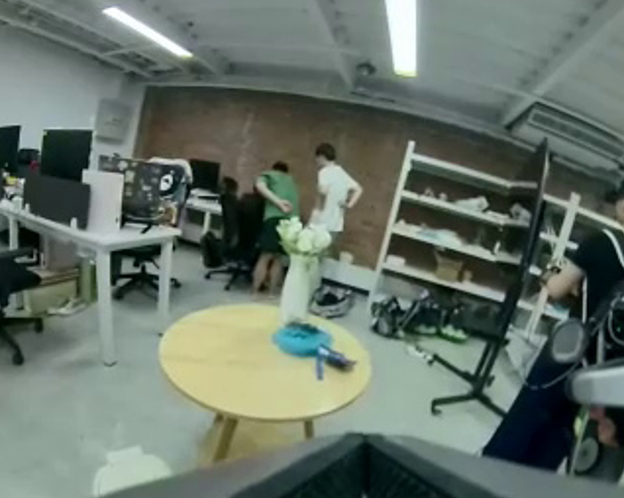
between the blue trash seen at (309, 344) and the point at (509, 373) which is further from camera point at (509, 373)
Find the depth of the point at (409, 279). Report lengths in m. 3.718
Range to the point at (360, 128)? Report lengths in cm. 392.5
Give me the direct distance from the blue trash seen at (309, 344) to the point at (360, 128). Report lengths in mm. 3733
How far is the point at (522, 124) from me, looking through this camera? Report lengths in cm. 276.1
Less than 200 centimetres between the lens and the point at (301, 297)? Yes.
